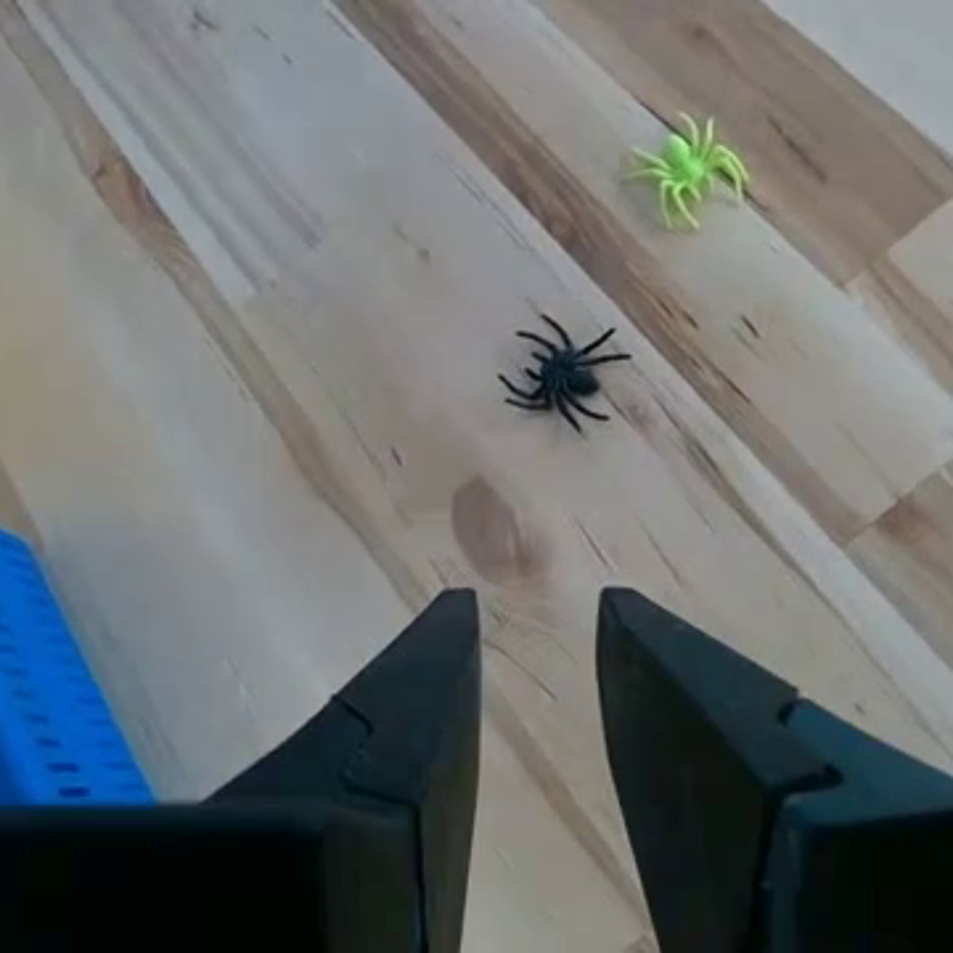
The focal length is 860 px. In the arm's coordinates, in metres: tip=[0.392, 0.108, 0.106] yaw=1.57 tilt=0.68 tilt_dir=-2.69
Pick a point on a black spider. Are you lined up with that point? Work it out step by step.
Black spider: at (562, 371)
Spot straight below the gripper: (661, 653)
Offset right in the image ≈ -0.022 m
Offset up in the image ≈ 0.074 m
Image right, in the arm's axes = (cos(yaw), sin(yaw)) = (cos(1.57), sin(1.57)) = (0.001, 1.000)
Image up, in the arm's axes = (-sin(yaw), cos(yaw)) = (-1.000, 0.001)
Move = offset right × image right + offset up × image up = -0.022 × (0.001, 1.000) + 0.074 × (-1.000, 0.001) = (-0.074, -0.022) m
Target = tip + move = (0.392, 0.108) + (-0.074, -0.022) = (0.318, 0.086) m
Length of the move = √((-0.074)² + (-0.022)²) = 0.077 m
Lined up (within 0.02 m)? 0.077 ≥ 0.02, so no
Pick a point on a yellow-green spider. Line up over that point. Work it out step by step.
Yellow-green spider: at (689, 168)
Spot straight below the gripper: (661, 653)
Offset right in the image ≈ 0.015 m
Offset up in the image ≈ 0.129 m
Image right, in the arm's axes = (cos(yaw), sin(yaw)) = (cos(1.57), sin(1.57)) = (0.001, 1.000)
Image up, in the arm's axes = (-sin(yaw), cos(yaw)) = (-1.000, 0.001)
Move = offset right × image right + offset up × image up = 0.015 × (0.001, 1.000) + 0.129 × (-1.000, 0.001) = (-0.129, 0.015) m
Target = tip + move = (0.392, 0.108) + (-0.129, 0.015) = (0.263, 0.123) m
Length of the move = √((-0.129)² + 0.015²) = 0.130 m
Lined up to begin with (within 0.02 m)? 0.130 ≥ 0.02, so no
